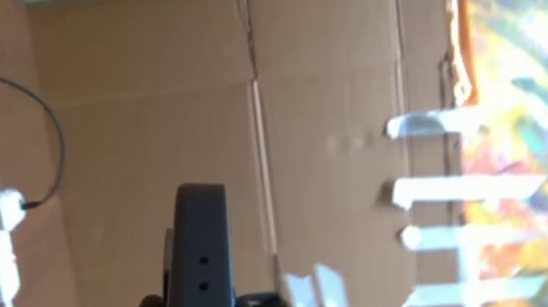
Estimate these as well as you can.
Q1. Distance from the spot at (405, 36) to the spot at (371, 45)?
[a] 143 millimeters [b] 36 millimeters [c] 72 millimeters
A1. [c]

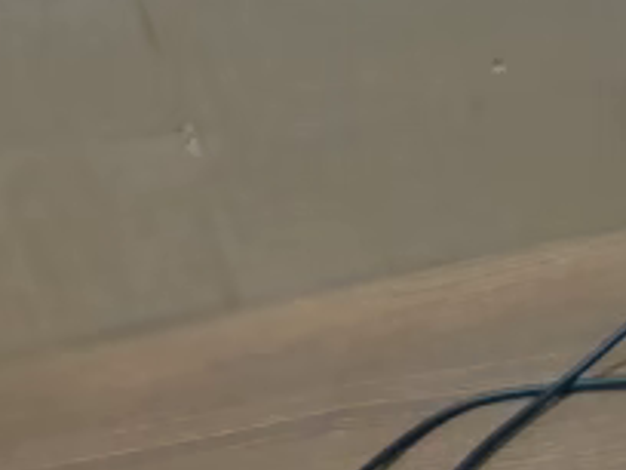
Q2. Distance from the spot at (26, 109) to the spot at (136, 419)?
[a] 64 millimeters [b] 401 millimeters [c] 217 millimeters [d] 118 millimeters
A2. [c]

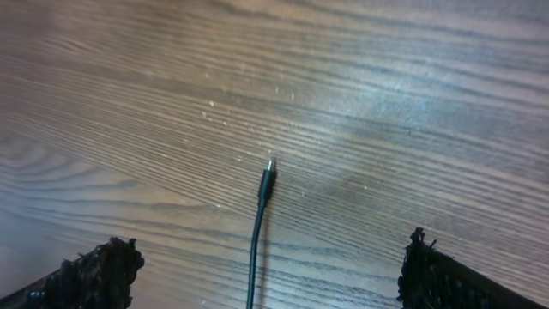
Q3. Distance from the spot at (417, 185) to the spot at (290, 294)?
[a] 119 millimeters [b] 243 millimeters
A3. [a]

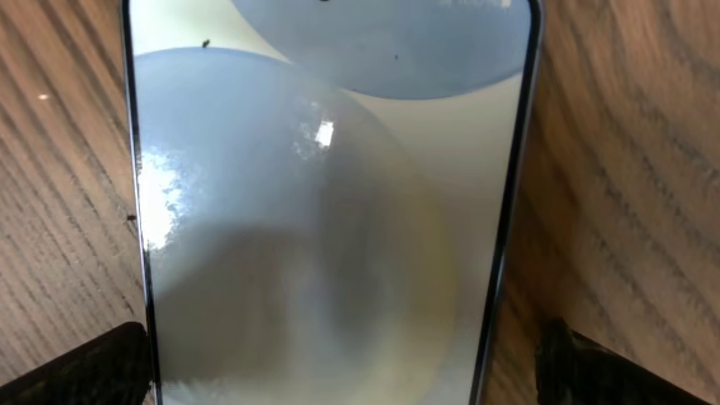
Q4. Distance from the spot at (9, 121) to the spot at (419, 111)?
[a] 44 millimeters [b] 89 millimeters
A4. [b]

